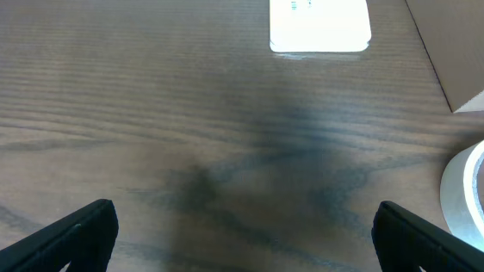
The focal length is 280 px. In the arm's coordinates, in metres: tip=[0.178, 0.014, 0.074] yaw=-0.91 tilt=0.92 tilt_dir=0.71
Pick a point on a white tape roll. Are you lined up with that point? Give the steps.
White tape roll: at (462, 212)
Spot straight below the gripper: (248, 234)
Gap right in the picture ≈ 0.120 m
Gap up in the picture ≈ 0.009 m
Picture right, in the arm's axes = (cos(yaw), sin(yaw)) = (cos(-0.91), sin(-0.91)) = (0.614, -0.790)
Picture up, in the arm's axes = (-sin(yaw), cos(yaw)) = (0.790, 0.614)
Move = gap right × picture right + gap up × picture up = 0.120 × (0.614, -0.790) + 0.009 × (0.790, 0.614) = (0.081, -0.089) m
New position = tip + move = (0.178, 0.014) + (0.081, -0.089) = (0.259, -0.075) m
Distance to move = √(0.081² + (-0.089)²) = 0.120 m
Lined up (within 0.02 m)? 0.120 ≥ 0.02, so no
